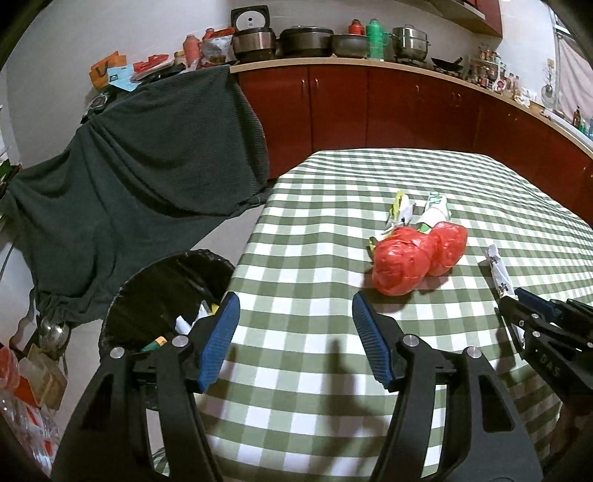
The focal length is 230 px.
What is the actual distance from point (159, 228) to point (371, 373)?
1.37 meters

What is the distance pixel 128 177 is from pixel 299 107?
1030mm

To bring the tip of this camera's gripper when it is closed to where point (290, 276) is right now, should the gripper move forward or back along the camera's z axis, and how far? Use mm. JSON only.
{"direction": "forward", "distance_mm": 57}

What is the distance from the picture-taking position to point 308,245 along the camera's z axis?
21.0 cm

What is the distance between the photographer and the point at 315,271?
0.19m

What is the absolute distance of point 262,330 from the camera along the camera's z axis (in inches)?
6.09

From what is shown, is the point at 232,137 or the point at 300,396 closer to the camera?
the point at 300,396

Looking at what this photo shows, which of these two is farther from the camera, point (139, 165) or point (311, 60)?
point (139, 165)

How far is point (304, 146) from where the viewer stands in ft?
4.05

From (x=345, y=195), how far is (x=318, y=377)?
0.20m

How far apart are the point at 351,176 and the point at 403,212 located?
0.404 feet

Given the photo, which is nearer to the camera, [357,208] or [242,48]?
[357,208]

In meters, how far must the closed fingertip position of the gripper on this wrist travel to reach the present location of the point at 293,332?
0.04

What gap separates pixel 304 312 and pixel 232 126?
3.749 ft

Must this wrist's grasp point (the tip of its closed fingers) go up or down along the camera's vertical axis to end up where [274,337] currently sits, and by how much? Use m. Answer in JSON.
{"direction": "down", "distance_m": 0.034}

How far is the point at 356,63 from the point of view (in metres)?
0.92

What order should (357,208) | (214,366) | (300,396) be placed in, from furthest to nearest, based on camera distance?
1. (357,208)
2. (300,396)
3. (214,366)

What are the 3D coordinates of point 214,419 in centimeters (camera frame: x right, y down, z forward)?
(-5.3, 11.6, 10.7)

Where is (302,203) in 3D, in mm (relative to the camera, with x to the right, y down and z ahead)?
(6, -42, 263)

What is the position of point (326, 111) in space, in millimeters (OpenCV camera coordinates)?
(164, -700, 1107)

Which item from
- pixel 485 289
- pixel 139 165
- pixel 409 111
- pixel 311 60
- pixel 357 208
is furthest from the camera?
pixel 409 111

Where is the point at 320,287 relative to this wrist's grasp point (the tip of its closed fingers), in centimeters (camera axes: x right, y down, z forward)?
(1.9, 0.3, 4.4)

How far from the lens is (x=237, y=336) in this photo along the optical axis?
0.15m

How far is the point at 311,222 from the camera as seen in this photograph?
23.4cm

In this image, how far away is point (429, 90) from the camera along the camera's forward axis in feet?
3.45

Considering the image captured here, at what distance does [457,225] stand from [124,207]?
1.46 m

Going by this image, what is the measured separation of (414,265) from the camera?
0.14 metres
